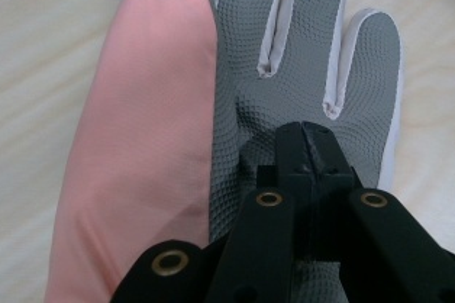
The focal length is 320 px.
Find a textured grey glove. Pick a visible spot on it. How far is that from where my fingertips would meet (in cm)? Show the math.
Where the fingertips would meet: at (300, 150), depth ≈ 11.4 cm
Textured grey glove: at (300, 74), depth ≈ 12.7 cm
Forward = object depth - fingertip depth = 12.7 - 11.4 = 1.3 cm
Right of the fingertips ≈ 0.1 cm
Down from the fingertips ≈ -2.9 cm
Straight-line distance = √(forward² + right² + down²) = √(1.3² + 0.1² + (-2.9)²) = 3.2 cm
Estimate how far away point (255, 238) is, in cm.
6.0
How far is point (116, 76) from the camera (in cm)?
11.2
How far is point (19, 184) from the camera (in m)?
0.121
